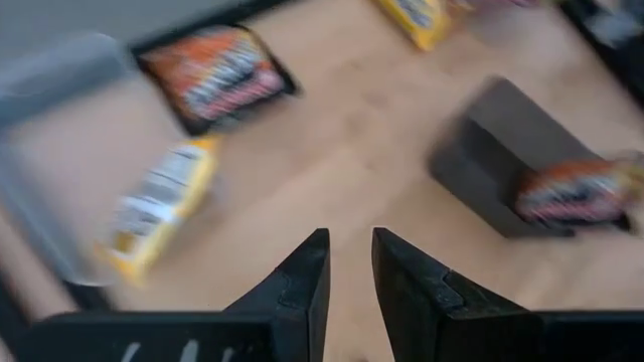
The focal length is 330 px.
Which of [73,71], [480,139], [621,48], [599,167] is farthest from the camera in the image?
[621,48]

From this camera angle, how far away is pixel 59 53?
29.3 centimetres

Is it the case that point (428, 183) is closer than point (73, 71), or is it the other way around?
point (73, 71)

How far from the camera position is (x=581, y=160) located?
418 millimetres

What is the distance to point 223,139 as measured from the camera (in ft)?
1.240

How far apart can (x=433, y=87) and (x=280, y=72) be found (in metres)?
0.233

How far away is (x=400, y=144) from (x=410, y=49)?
15.5 cm

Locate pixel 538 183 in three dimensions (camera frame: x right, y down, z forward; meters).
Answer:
(0.288, -0.001, 0.434)

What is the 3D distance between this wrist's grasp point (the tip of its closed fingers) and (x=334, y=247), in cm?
27.8

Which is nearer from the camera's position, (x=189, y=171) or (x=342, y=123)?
(x=189, y=171)

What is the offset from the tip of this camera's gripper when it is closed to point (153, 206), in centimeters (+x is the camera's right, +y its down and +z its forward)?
(-13.6, -0.3, 13.0)

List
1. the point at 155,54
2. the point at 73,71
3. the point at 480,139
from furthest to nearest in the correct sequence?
the point at 480,139 → the point at 155,54 → the point at 73,71

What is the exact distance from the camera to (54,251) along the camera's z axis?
0.299 meters

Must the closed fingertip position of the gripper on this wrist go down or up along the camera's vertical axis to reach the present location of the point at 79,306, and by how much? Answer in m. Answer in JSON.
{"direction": "down", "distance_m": 0.091}

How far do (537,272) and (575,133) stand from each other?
0.254m

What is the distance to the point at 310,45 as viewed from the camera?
1.444 ft

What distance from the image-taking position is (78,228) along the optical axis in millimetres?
316

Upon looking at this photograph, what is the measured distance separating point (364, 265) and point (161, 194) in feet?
0.785

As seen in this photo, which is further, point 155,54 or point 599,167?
point 599,167

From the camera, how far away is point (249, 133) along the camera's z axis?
0.388 metres

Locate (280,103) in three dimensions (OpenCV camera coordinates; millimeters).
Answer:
(-55, -102, 408)

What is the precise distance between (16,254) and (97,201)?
77mm

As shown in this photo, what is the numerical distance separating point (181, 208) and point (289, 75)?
220 mm

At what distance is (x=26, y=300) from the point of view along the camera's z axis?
0.952ft

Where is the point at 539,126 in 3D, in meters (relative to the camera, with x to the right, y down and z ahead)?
(0.292, -0.079, 0.437)

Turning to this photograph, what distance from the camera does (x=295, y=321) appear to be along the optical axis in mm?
44

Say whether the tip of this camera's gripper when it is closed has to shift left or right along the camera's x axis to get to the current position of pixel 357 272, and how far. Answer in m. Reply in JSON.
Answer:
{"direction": "right", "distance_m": 0.029}
